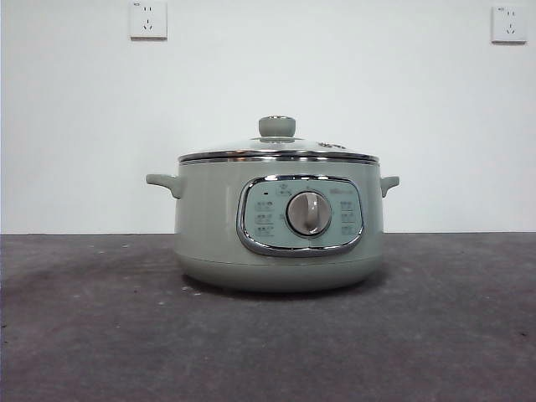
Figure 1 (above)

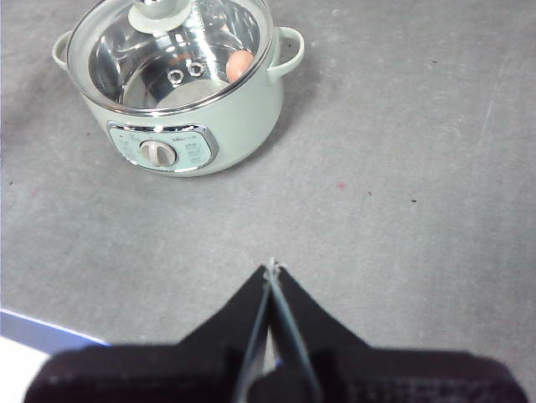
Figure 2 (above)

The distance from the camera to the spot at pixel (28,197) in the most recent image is 0.51 meters.
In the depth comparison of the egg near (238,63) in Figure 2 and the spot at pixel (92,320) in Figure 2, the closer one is the spot at pixel (92,320) in Figure 2.
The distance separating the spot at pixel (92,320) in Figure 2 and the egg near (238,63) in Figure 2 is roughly 0.36 meters.
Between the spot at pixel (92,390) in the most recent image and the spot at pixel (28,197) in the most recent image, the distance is 0.55 meters.
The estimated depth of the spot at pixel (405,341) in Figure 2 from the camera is 0.38 meters.
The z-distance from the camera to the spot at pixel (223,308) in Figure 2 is 0.10 meters.
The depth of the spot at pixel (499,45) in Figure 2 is 0.57 meters.
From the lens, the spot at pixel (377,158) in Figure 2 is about 0.49 meters away.
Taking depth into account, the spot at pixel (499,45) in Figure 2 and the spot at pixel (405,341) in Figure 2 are 0.47 meters apart.
